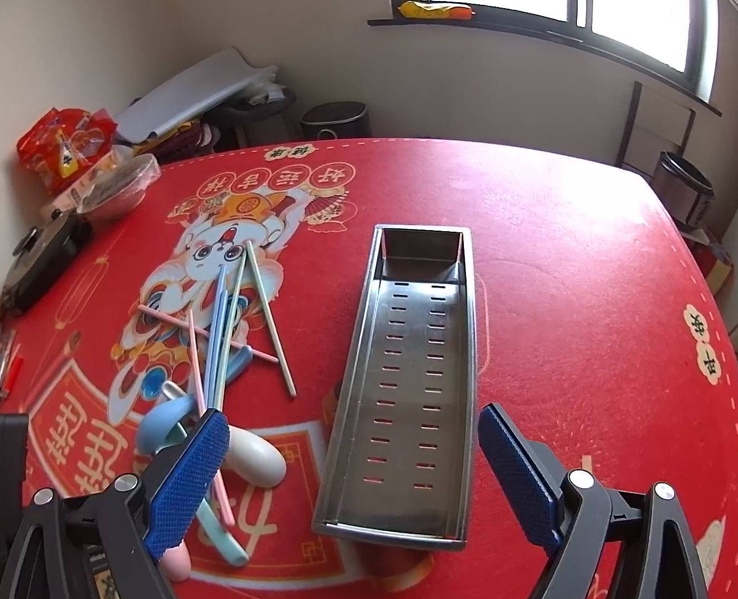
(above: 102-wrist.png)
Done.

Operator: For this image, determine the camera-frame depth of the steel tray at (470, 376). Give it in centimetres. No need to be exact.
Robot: about 23 cm
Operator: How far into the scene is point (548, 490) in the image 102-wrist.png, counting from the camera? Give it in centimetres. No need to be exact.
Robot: about 7 cm
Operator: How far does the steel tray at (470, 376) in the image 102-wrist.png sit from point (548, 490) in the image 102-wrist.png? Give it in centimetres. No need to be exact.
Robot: about 16 cm
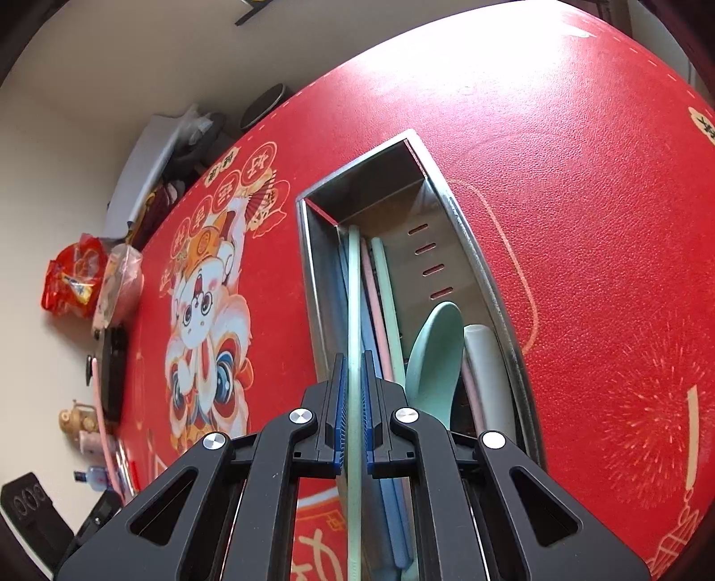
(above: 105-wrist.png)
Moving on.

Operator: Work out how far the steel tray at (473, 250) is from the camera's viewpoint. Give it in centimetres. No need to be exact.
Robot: about 11 cm
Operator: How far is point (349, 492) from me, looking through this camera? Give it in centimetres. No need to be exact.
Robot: about 11 cm
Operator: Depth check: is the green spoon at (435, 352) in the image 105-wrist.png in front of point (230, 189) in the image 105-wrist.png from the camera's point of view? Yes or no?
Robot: yes
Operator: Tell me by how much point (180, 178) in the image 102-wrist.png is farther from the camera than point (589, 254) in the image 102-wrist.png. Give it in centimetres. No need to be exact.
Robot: about 24 cm
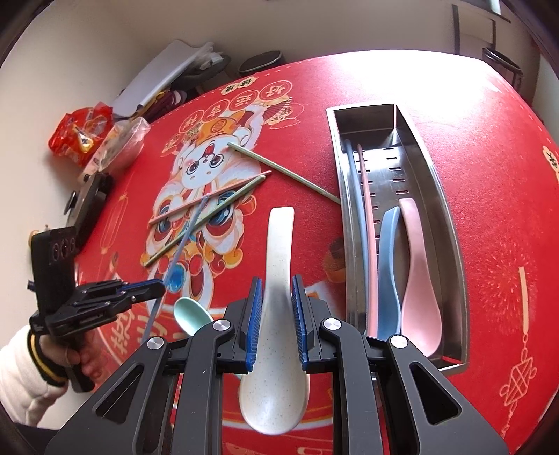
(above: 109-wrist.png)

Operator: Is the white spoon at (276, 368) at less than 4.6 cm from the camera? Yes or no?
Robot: no
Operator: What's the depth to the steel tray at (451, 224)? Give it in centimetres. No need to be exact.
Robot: about 13 cm
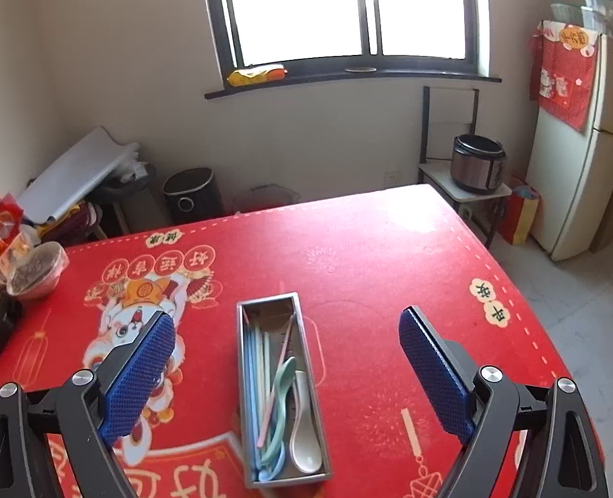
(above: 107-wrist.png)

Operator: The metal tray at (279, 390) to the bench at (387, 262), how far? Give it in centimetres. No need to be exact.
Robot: about 32 cm
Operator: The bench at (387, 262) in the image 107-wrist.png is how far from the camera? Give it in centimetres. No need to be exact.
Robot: about 56 cm
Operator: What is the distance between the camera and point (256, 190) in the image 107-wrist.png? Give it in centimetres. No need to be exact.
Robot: about 143 cm
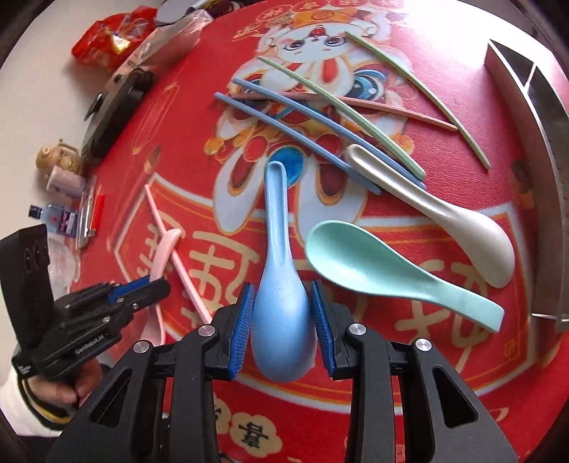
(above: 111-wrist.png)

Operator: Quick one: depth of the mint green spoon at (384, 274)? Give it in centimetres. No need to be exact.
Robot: about 11 cm
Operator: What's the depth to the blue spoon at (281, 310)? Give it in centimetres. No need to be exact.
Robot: about 11 cm
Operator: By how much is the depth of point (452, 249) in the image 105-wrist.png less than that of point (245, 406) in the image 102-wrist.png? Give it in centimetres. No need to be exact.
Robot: 11 cm
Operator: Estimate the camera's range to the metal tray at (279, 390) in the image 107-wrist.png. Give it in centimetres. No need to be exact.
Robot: about 36 cm
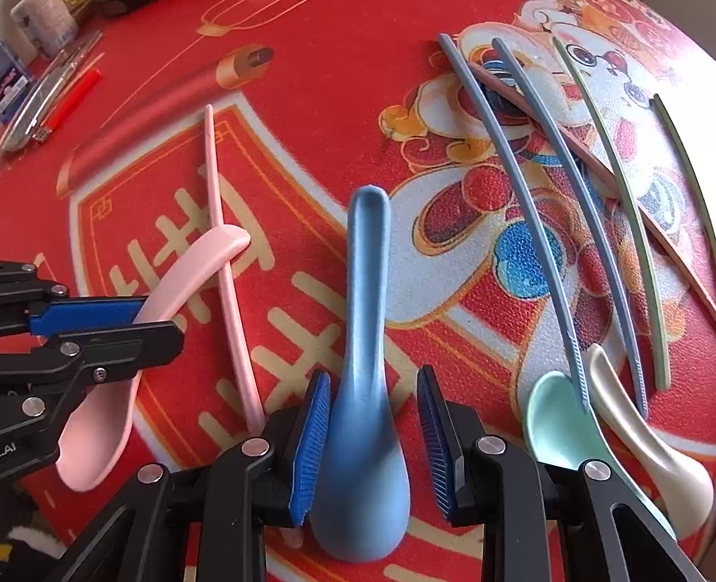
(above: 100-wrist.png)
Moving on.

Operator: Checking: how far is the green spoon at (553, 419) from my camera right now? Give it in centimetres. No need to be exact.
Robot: about 11 cm
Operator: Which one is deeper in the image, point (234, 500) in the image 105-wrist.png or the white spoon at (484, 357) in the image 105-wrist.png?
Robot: the white spoon at (484, 357) in the image 105-wrist.png
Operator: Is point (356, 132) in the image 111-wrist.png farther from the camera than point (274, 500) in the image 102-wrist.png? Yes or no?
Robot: no
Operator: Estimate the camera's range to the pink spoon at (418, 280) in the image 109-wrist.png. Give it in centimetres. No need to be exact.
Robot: about 15 cm
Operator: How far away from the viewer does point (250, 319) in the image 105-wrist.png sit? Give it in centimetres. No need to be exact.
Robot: about 24 cm
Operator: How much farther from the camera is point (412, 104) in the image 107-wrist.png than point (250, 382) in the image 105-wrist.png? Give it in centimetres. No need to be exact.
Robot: 109 cm
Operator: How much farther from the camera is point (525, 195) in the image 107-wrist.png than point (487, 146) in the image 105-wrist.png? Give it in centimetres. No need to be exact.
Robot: 125 cm
